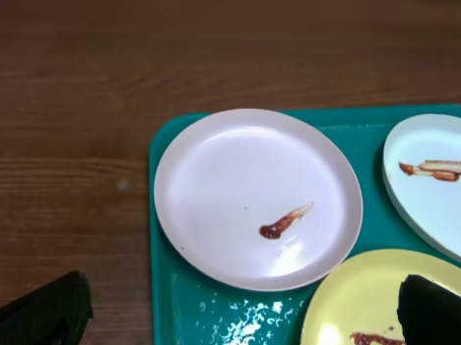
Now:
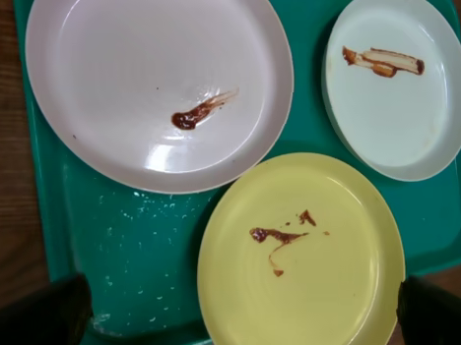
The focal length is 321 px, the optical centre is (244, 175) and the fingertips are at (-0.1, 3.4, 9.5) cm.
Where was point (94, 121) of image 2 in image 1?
[198, 235]
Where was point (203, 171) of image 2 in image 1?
[292, 273]
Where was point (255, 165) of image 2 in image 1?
[341, 263]
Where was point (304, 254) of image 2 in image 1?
out of view
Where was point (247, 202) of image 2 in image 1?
[341, 303]
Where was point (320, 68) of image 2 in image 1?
[382, 180]
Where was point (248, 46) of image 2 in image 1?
[315, 170]
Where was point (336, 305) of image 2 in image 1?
out of view
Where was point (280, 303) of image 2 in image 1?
out of view
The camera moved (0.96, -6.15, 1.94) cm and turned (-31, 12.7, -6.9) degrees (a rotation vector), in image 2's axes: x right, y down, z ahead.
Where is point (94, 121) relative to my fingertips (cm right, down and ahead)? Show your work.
Match in image 1: (198, 235)
Lens distortion: small
Corrected for the turn = (198, 235) rotated by (31, -12.7, 6.9) degrees = (119, 41)
Disparity in y = 41 - 121 = -80 px
Pixels from centre = 41 - 175 = -134 px
Depth = (focal length · move down - pixels from centre · move ahead) / disparity = (321 · (-6.15) - (-134) · 1.94) / (-80) = (-1974.15 - (-259.96)) / (-80) = -1714.19 / (-80) = 21.4 cm
Right of the camera = (x - centre x) · depth / focal length = (94 - 244) · 21.4 / 321 = -10.0 cm
Down from the camera = (y - centre y) · depth / focal length = (121 - 175) · 21.4 / 321 = -3.6 cm
From the fingertips = (right, down, depth) - fingertips = (-10.0, -3.6, 21.4) - (-0.1, 3.4, 9.5) = (-9.9, -7.0, 11.9) cm
Between the fingers? no
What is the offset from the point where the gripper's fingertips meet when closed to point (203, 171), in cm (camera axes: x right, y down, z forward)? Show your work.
Match in image 1: (292, 273)
Lens distortion: small
Corrected for the turn = (292, 273) rotated by (31, -12.7, 6.9) degrees = (217, 95)
Disparity in y = 95 - 171 = -76 px
Pixels from centre = 95 - 175 = -80 px
Depth = (focal length · move down - pixels from centre · move ahead) / disparity = (321 · (-6.15) - (-80) · 1.94) / (-76) = (-1974.15 - (-155.2)) / (-76) = -1818.95 / (-76) = 23.9 cm
Right of the camera = (x - centre x) · depth / focal length = (203 - 244) · 23.9 / 321 = -3.1 cm
Down from the camera = (y - centre y) · depth / focal length = (171 - 175) · 23.9 / 321 = -0.3 cm
From the fingertips = (right, down, depth) - fingertips = (-3.1, -0.3, 23.9) - (-0.1, 3.4, 9.5) = (-3.0, -3.7, 14.4) cm
Between the fingers? no
